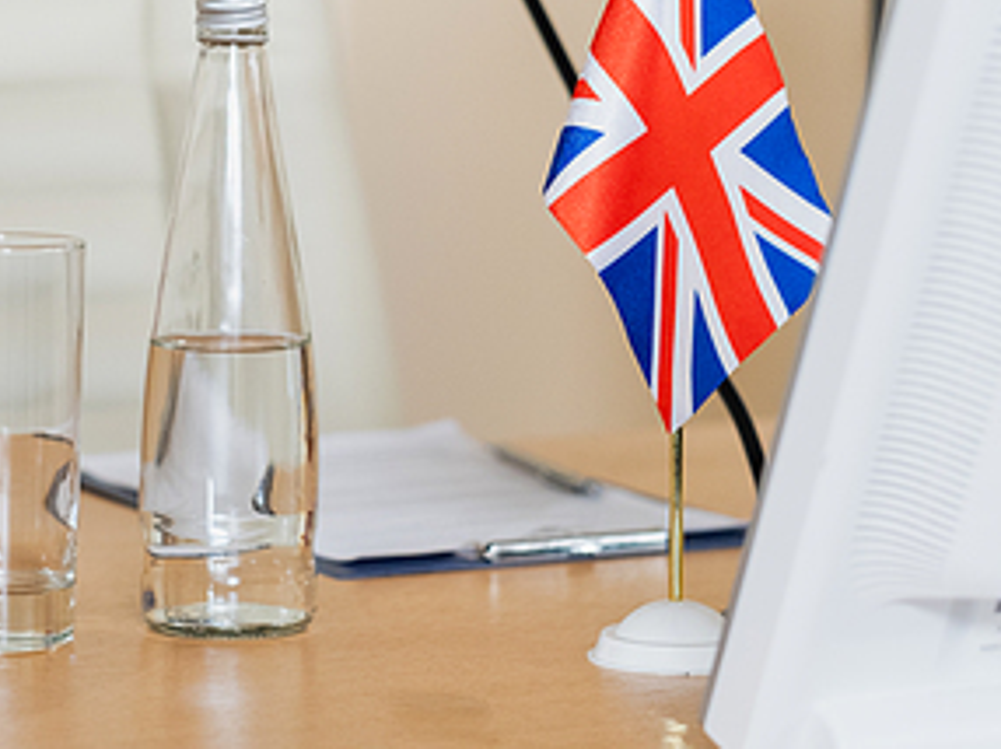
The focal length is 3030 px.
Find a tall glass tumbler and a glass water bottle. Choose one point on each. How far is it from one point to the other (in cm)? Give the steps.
Tall glass tumbler: pixel (1, 439), depth ≈ 104.8 cm
Glass water bottle: pixel (232, 365), depth ≈ 107.2 cm
Offset across the image ≈ 8.3 cm
Depth offset = 107.2 - 104.8 = 2.4 cm
Total distance = sqrt(offset across the image^2 + depth offset^2) = sqrt(8.3^2 + 2.4^2) = 8.6 cm
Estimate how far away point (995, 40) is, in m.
0.83
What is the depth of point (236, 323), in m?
1.08
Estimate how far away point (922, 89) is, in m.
0.83
